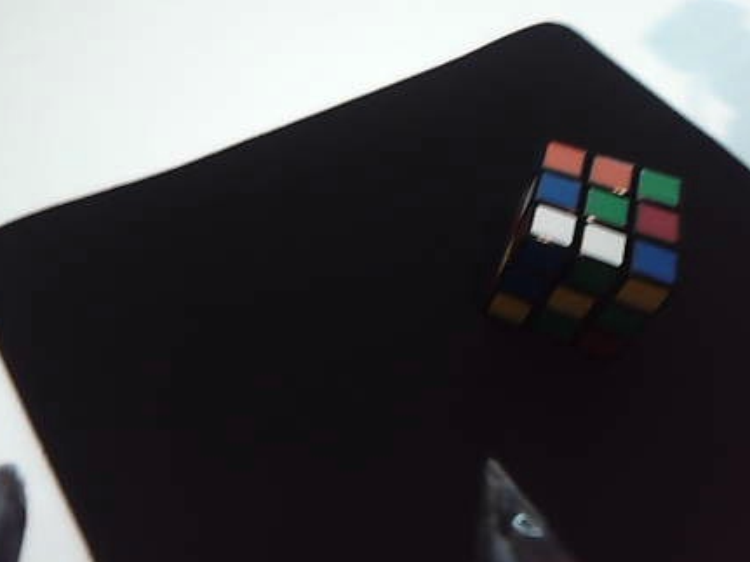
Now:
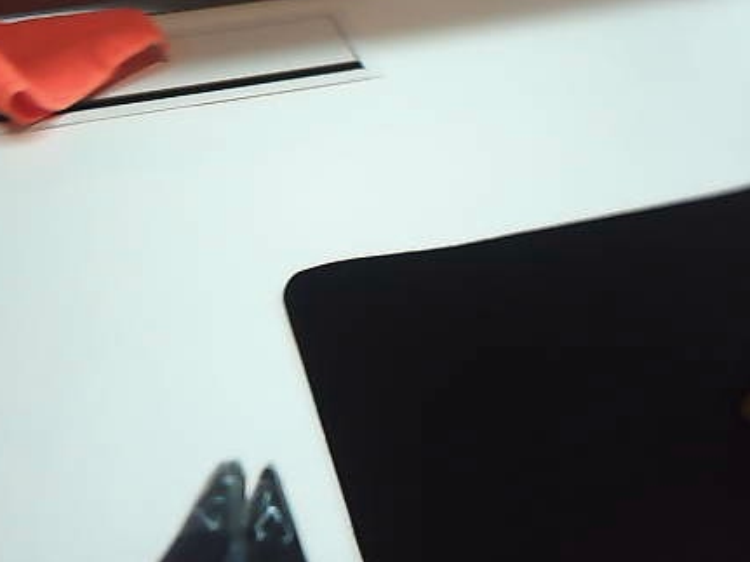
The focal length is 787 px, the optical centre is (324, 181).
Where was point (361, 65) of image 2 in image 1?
out of view
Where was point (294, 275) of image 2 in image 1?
out of view
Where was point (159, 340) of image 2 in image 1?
out of view
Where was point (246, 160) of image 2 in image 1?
out of view
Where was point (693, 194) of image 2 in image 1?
[423, 66]
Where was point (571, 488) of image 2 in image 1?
[331, 439]
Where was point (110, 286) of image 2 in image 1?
out of view
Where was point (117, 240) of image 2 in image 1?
out of view
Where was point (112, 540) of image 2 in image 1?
out of view
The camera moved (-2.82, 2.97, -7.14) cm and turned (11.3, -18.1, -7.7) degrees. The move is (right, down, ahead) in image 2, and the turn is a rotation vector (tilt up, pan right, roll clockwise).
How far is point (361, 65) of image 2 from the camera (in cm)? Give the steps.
In image 1: out of view, so can't triangulate
Depth ≈ 61.2 cm
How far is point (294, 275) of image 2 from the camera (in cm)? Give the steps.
In image 1: out of view, so can't triangulate
Depth ≈ 43.0 cm
